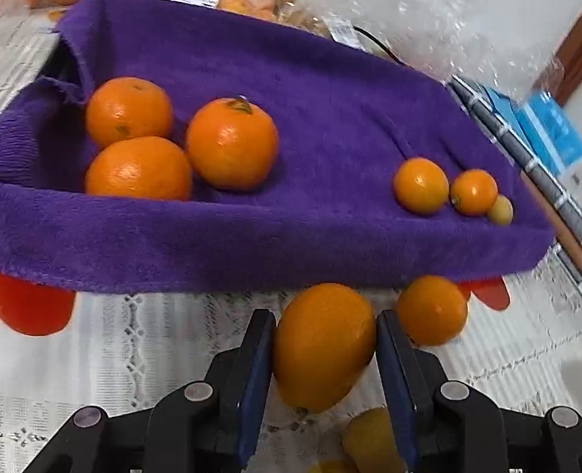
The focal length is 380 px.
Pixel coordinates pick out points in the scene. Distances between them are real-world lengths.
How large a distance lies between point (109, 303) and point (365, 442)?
0.10 m

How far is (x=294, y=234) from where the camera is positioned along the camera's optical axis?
136 millimetres

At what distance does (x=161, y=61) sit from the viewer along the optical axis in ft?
0.75

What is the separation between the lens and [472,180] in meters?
0.23

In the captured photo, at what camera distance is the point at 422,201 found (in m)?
0.21

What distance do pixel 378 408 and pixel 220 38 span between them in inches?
10.33

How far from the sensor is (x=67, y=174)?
0.454 feet

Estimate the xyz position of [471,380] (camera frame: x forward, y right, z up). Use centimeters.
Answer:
(16.2, 8.9, -7.3)

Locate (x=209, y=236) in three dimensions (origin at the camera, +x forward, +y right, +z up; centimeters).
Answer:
(12.3, -2.7, 0.0)

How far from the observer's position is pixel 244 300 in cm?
14.9

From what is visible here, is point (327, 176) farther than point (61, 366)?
Yes

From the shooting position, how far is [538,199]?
0.28 m

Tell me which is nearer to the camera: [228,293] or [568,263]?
[228,293]

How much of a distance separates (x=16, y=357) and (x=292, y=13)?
36.1cm

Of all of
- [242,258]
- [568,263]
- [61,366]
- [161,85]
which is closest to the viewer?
[61,366]

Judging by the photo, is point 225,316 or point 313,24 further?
point 313,24

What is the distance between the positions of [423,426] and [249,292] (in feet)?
0.32

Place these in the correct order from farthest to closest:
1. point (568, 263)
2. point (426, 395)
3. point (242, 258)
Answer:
point (568, 263), point (242, 258), point (426, 395)

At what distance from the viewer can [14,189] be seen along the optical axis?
91 mm

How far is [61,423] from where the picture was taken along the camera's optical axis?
0.09 m

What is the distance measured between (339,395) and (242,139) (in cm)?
10.7

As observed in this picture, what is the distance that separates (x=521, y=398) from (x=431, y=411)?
14.4cm

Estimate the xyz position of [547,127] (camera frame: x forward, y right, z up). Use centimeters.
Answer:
(35.8, 30.5, 13.0)
